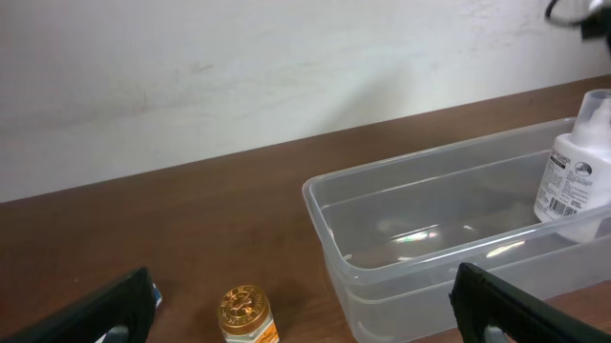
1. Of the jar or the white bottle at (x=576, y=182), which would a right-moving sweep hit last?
the white bottle
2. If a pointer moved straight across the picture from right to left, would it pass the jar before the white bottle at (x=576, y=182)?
no
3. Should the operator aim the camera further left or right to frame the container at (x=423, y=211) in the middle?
right
